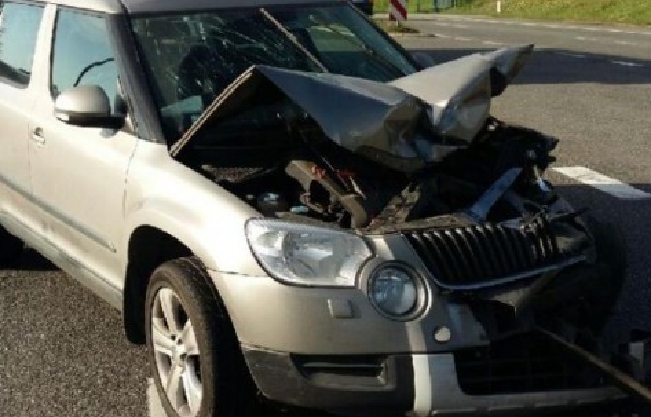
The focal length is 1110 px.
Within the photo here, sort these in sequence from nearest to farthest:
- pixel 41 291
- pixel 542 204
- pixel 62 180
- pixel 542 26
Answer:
pixel 542 204 → pixel 62 180 → pixel 41 291 → pixel 542 26

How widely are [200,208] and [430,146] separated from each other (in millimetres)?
915

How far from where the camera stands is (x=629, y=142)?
425 inches

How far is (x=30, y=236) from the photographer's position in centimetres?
578

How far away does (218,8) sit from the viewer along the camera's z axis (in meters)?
5.30

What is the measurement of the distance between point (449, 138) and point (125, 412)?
1698 mm

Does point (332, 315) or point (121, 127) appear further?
point (121, 127)

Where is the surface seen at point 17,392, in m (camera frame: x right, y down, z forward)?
(-1.31, 0.78, 4.74)

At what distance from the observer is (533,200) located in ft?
14.3

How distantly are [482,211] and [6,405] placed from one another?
6.96 feet

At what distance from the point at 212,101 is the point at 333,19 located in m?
1.14

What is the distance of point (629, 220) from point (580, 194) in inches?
33.9

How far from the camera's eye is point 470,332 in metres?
3.70

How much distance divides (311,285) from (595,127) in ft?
28.6

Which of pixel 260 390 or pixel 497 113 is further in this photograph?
pixel 497 113

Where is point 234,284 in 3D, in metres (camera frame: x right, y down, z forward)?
(-0.31, 0.26, 3.85)

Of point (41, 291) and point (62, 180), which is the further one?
point (41, 291)

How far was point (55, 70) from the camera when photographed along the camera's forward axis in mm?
5548

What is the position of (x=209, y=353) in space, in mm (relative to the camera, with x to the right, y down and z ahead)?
(-404, 504, 3902)

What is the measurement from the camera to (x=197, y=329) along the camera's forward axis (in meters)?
3.96

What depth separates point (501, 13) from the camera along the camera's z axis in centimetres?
5683

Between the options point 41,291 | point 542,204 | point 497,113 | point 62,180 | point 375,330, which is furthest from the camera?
point 497,113

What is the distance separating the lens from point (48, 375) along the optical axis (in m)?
4.93
